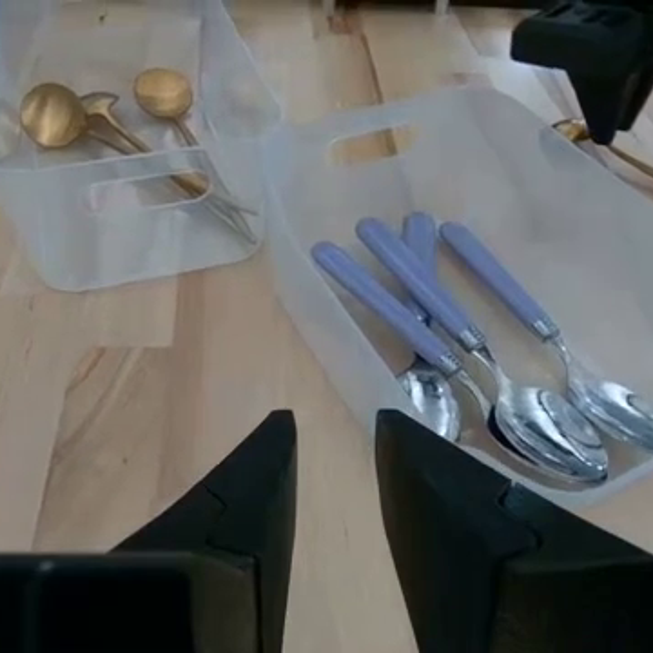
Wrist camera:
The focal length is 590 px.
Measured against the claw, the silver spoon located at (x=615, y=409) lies right.
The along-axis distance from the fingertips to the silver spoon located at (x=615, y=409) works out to 140 mm.
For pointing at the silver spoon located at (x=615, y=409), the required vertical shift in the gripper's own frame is down.
